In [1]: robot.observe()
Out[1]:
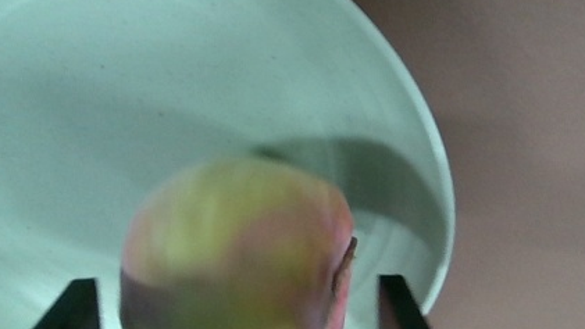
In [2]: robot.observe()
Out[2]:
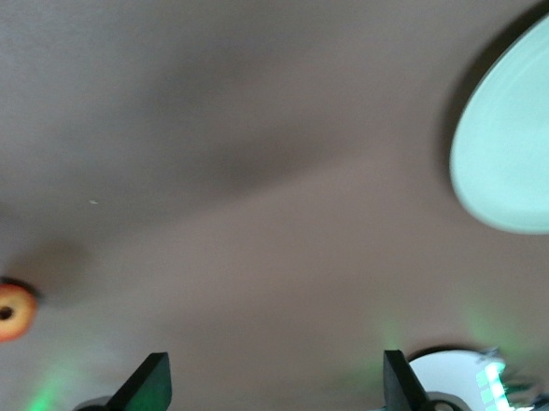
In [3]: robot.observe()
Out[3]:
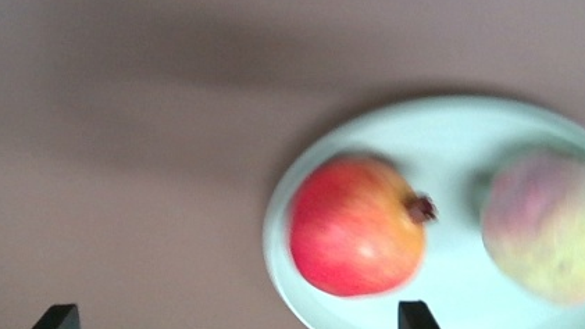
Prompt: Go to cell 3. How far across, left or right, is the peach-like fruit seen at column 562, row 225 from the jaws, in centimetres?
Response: 15.4 cm to the right.

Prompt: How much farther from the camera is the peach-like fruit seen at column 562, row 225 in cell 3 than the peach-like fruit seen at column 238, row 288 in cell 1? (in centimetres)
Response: 13.1 cm.

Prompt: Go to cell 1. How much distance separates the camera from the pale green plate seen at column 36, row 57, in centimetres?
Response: Around 18.6 cm.

